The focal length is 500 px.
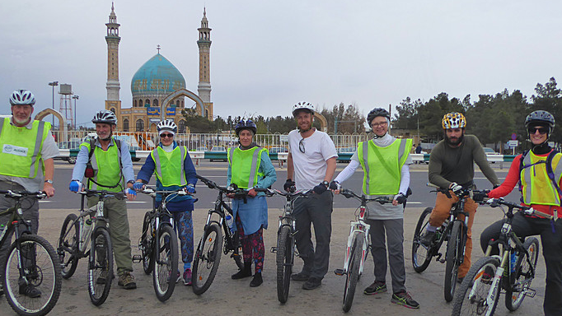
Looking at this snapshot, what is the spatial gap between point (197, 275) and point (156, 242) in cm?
56

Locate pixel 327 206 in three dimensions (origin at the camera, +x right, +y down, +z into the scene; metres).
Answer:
(0.51, 0.53, 5.46)

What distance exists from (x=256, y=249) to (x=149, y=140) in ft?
76.1

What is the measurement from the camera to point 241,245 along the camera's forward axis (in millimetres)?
5631

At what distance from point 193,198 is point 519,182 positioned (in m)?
3.29

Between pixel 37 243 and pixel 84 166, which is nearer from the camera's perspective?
pixel 37 243

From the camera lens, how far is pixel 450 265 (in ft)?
16.3

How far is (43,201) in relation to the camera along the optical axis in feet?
36.1

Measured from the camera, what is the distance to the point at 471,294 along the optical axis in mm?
3856

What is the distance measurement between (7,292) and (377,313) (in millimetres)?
3350

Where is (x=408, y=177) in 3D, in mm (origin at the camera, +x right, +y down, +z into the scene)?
(1310, 199, 5168)

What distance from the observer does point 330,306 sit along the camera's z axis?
4.82 m

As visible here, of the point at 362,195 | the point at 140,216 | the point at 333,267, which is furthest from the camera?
the point at 140,216

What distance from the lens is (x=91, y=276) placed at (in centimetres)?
466

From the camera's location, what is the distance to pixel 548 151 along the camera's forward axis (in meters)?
4.30

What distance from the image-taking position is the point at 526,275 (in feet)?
14.9

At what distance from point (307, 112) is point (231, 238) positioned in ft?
5.50

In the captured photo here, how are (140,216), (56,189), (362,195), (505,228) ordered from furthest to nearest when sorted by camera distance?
(56,189), (140,216), (362,195), (505,228)

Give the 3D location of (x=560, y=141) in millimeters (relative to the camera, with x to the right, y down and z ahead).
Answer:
(30173, -1836, 54708)

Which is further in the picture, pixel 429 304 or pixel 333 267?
pixel 333 267

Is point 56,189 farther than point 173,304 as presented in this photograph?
Yes

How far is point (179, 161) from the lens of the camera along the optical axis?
5524mm

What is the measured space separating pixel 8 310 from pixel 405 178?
3985mm
